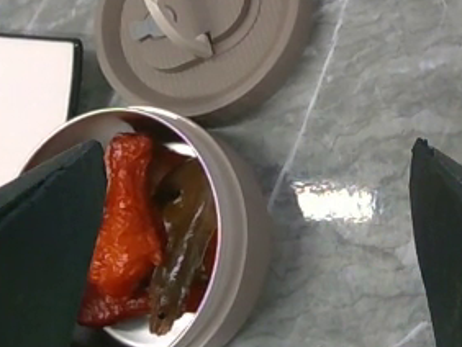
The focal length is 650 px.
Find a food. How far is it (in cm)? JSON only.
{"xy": [156, 243], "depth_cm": 26.6}
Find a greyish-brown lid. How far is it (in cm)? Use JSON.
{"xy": [203, 13], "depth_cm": 32.2}
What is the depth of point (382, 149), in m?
0.29
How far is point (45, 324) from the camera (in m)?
0.11
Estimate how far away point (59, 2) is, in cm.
37.9
